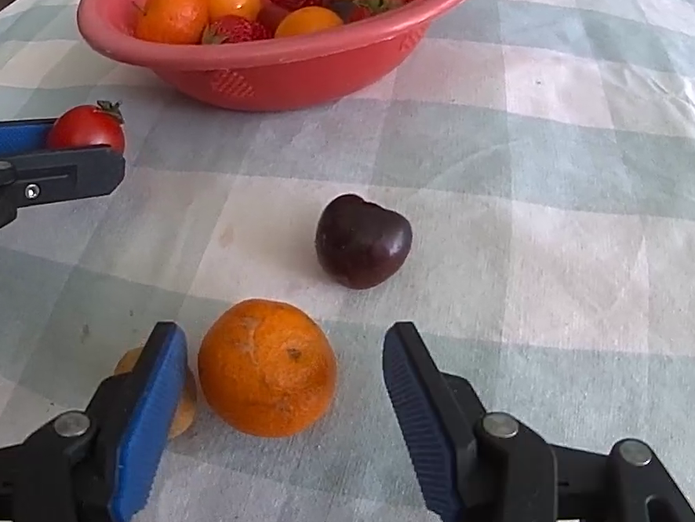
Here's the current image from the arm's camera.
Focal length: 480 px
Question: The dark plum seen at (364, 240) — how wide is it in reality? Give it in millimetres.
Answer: 29mm

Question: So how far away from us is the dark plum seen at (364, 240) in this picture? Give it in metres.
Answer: 0.142m

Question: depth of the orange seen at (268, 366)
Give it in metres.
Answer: 0.117m

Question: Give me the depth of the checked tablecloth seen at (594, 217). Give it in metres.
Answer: 0.151m

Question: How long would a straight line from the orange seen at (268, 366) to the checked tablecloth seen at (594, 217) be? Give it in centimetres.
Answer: 12.9cm

